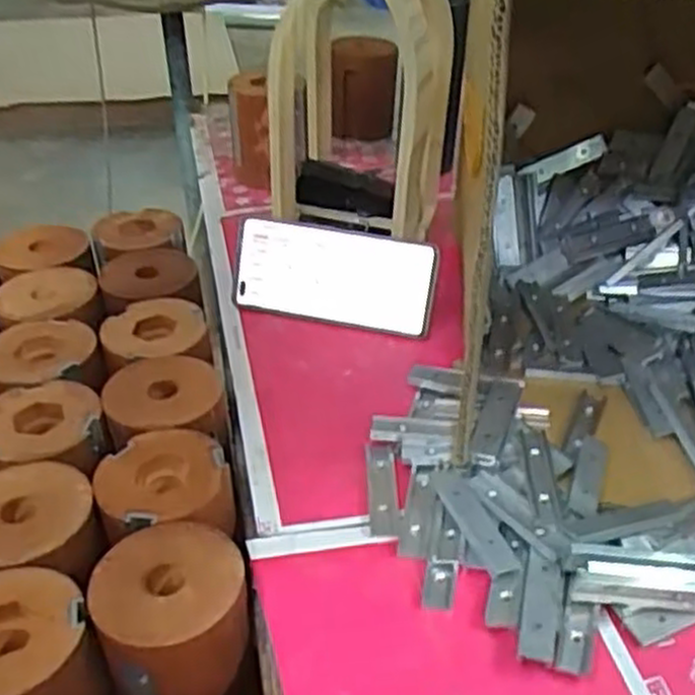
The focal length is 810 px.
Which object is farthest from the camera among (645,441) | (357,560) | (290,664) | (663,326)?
(663,326)

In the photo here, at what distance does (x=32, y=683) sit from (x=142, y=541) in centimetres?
9.1

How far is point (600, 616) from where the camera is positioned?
1.432 ft

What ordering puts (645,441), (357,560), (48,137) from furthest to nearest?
(48,137) → (645,441) → (357,560)

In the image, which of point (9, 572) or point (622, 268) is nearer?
point (9, 572)

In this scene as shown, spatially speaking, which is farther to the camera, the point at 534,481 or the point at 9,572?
the point at 534,481

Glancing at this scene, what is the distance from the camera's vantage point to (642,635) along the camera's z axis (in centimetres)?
43.5

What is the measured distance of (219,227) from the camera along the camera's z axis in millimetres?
807

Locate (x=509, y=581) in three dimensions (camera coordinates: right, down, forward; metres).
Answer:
(0.091, 0.132, 0.451)

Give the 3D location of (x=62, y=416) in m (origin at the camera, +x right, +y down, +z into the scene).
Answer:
(-0.187, 0.046, 0.542)

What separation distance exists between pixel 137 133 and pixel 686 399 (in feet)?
7.833

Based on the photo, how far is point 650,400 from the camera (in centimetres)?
57.6

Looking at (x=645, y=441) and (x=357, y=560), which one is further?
(x=645, y=441)

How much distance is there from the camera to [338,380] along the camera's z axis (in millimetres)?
619

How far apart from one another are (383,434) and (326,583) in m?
0.118

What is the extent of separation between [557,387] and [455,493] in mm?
145

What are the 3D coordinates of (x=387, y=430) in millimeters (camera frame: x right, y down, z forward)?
(27, 56, 543)

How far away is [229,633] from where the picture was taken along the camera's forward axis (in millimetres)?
420

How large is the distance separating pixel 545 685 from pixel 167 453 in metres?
0.257

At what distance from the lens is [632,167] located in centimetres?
72.6

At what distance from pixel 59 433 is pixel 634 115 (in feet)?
1.865

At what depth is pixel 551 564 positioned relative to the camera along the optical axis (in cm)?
45.3

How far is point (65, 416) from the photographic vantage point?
539mm
